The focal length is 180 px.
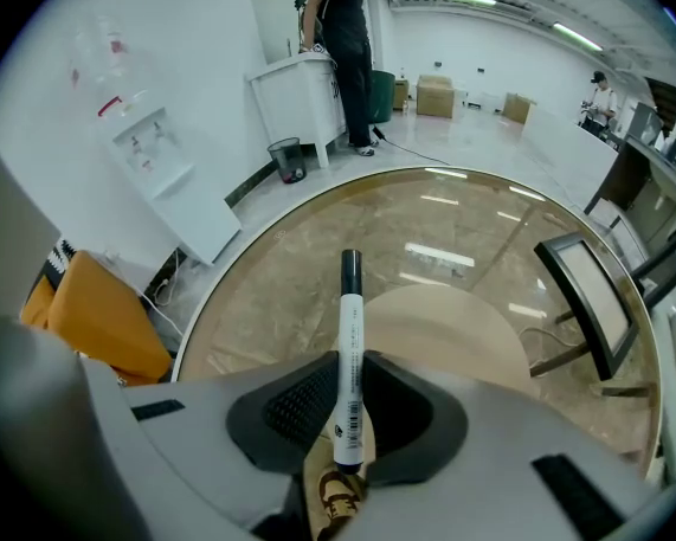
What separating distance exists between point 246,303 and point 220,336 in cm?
4.8

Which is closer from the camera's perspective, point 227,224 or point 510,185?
point 510,185

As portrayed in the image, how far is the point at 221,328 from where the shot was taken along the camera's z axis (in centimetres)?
17.8

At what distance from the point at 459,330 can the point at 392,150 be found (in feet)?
5.014

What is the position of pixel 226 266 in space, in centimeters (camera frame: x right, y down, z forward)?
(-12.6, -0.3, 18.8)

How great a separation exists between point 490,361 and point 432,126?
2.632m

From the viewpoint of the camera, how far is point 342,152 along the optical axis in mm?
1409

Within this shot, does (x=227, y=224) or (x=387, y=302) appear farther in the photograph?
(x=227, y=224)

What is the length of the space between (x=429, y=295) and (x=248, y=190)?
1.413m

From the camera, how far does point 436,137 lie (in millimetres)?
1445

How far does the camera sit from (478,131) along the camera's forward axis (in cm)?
155.7

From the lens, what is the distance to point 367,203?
0.834 ft

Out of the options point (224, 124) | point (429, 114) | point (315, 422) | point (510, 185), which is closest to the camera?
point (315, 422)

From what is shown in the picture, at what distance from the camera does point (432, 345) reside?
0.328m

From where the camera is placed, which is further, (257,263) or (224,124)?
(224,124)

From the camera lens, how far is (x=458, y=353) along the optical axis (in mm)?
307

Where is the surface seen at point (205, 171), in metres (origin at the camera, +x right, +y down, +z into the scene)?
(-0.637, -0.462, 0.683)

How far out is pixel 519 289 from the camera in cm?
27.1

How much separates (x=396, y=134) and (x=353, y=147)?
61.1cm

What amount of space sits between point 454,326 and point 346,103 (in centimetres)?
159.2

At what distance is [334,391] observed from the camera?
9.9 cm

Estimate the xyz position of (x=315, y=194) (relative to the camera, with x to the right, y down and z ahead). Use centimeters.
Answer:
(-3.1, -10.2, 23.0)

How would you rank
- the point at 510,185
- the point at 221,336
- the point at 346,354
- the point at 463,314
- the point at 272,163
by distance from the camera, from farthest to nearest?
1. the point at 272,163
2. the point at 463,314
3. the point at 510,185
4. the point at 221,336
5. the point at 346,354
